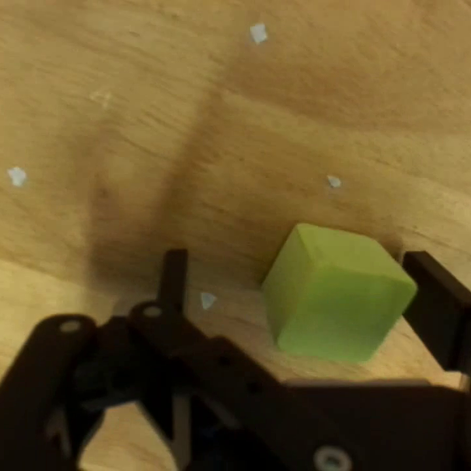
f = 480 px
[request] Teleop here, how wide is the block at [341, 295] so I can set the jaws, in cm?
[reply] 4.0 cm.
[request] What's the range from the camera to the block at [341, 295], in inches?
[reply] 5.3 in.
